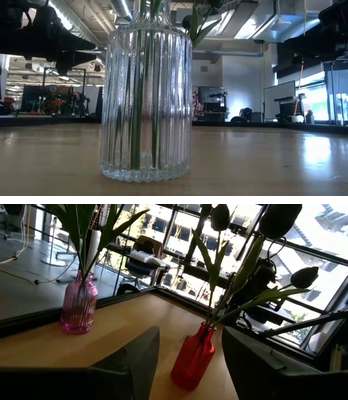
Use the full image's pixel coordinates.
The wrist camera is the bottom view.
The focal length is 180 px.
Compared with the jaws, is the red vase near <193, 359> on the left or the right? Easy: right.
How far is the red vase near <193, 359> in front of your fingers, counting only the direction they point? Still 17.0 centimeters.
